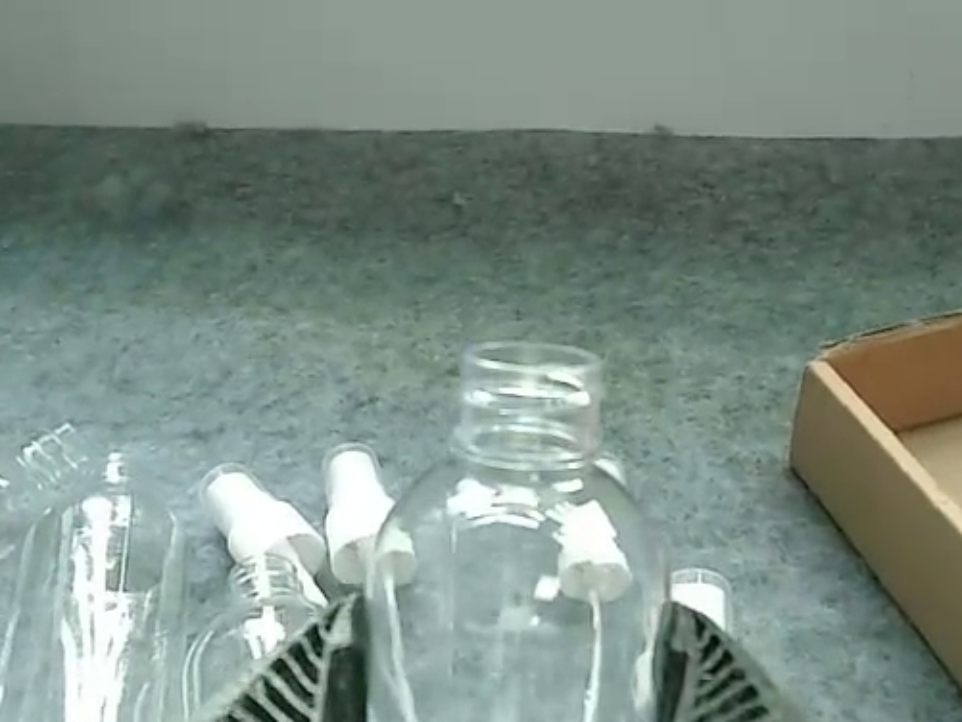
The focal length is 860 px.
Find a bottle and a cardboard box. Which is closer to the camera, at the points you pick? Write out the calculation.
Bottle: at (511, 721), depth: about 11.7 cm
Cardboard box: at (943, 431), depth: about 27.0 cm
Depths: 11.7 < 27.0
Closer to the camera: bottle
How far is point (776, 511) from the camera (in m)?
0.254
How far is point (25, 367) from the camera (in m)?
0.328
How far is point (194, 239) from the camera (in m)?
0.387
